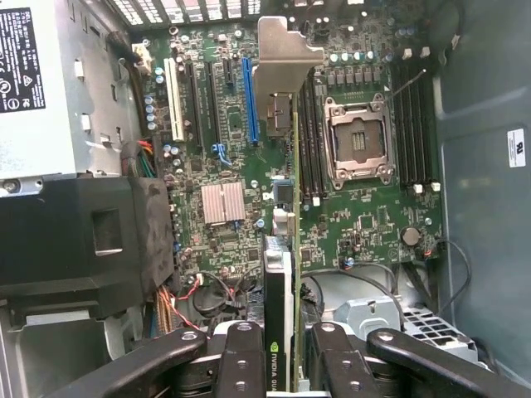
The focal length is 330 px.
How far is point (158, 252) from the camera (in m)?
0.291
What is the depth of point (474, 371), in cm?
8.1
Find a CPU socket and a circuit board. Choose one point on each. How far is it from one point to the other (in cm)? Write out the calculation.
CPU socket: pixel (358, 141), depth ≈ 36.4 cm
Circuit board: pixel (369, 211), depth ≈ 37.2 cm
Gap across the image ≈ 8.0 cm
Depth gap = 37.2 - 36.4 = 0.8 cm
Straight-line distance = √(gap across the image² + depth gap²) = √(8.0² + 0.8²) = 8.0 cm
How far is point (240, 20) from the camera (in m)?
0.352
